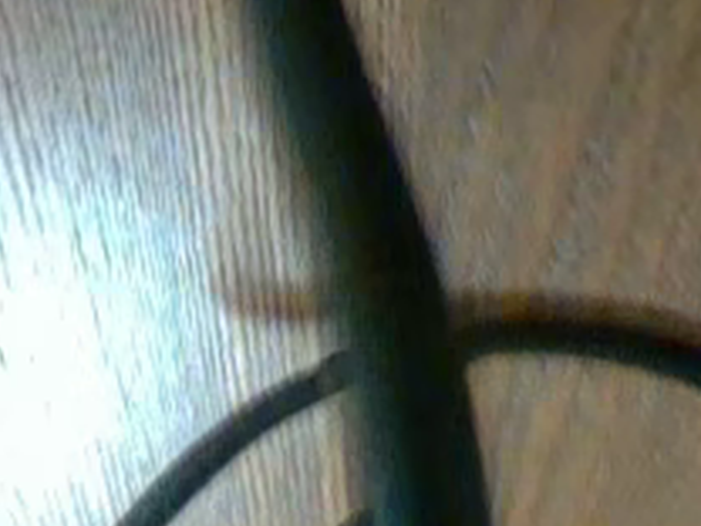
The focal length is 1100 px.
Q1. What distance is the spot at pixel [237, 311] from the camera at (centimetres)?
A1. 17.2 centimetres

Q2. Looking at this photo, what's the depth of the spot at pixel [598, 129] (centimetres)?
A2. 14.2 centimetres

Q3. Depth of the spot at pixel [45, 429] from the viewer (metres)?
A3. 0.195 metres

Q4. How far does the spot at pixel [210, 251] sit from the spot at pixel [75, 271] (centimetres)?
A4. 2.0 centimetres

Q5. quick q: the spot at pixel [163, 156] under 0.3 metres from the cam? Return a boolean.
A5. true

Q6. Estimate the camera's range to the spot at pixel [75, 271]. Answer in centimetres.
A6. 17.1 centimetres

